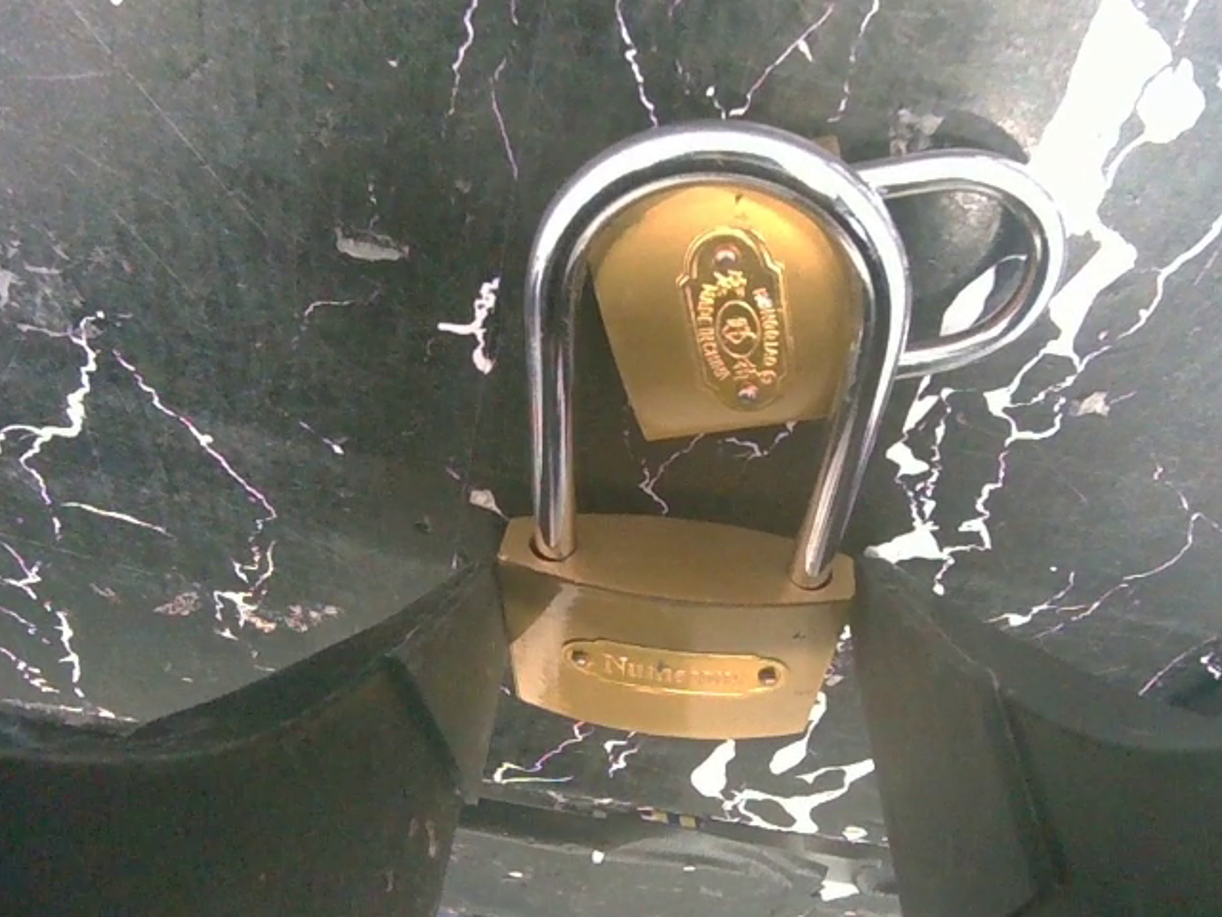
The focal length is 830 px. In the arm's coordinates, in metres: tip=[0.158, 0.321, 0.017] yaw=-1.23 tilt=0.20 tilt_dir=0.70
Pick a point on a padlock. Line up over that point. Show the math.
Padlock: at (674, 629)
Spot straight below the gripper: (680, 572)
Gap right in the picture ≈ -0.001 m
Gap up in the picture ≈ 0.004 m
Picture right, in the arm's axes = (cos(yaw), sin(yaw)) = (cos(-1.23), sin(-1.23)) = (0.334, -0.942)
Picture up, in the arm's axes = (-sin(yaw), cos(yaw)) = (0.942, 0.334)
Move = gap right × picture right + gap up × picture up = -0.001 × (0.334, -0.942) + 0.004 × (0.942, 0.334) = (0.003, 0.002) m
Goal = tip + move = (0.158, 0.321) + (0.003, 0.002) = (0.161, 0.323) m
Length of the move = √(0.003² + 0.002²) = 0.004 m
Already lined up (within 0.02 m)? 0.004 < 0.02, so yes
